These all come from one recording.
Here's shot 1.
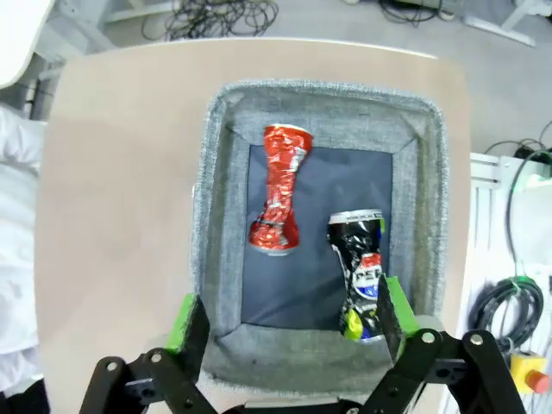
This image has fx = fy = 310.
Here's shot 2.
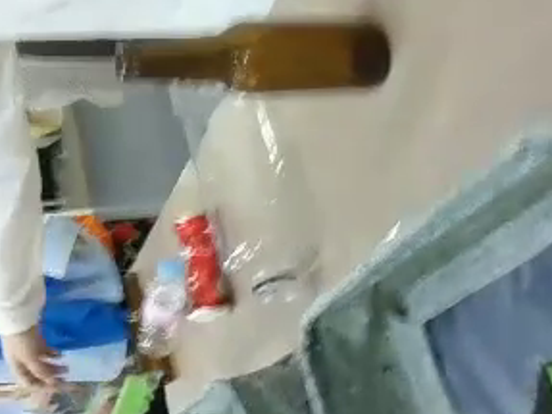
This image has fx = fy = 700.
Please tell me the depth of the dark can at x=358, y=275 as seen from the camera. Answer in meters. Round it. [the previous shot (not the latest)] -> About 0.29 meters
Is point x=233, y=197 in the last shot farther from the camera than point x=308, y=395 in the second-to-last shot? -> Yes
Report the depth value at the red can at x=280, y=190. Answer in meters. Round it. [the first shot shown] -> About 0.29 meters
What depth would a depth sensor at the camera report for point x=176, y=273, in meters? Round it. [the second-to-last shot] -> About 0.35 meters
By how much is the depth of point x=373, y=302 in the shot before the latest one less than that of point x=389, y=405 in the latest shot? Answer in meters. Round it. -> 0.20 meters
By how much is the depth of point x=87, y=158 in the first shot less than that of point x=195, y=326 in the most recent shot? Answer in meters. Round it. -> 0.59 meters
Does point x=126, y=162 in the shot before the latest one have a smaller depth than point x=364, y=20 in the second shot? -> Yes
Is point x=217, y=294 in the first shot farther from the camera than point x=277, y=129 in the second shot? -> No
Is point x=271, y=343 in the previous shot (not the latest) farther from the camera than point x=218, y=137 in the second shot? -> No
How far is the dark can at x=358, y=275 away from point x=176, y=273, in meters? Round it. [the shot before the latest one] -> About 0.20 meters
